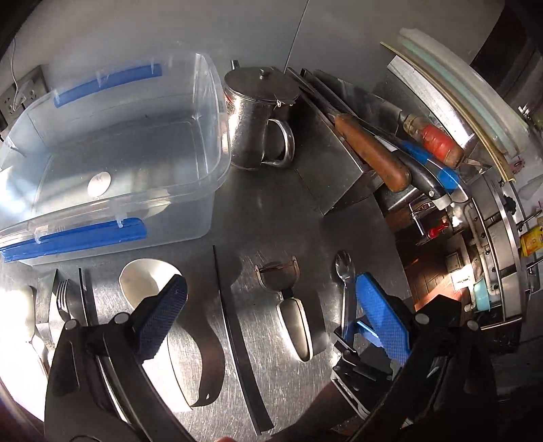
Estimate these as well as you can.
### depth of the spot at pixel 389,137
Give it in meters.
Its depth is about 0.246 meters.

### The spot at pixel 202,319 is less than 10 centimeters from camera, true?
no

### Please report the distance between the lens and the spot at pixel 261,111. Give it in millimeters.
The camera is 241 millimeters from the spot at pixel 261,111.

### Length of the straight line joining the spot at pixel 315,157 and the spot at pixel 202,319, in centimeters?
Just about 28.3 centimeters.

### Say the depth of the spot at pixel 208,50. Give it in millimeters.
262 millimeters or so.

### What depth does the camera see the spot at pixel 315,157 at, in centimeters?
Somewhere near 30.9 centimeters.

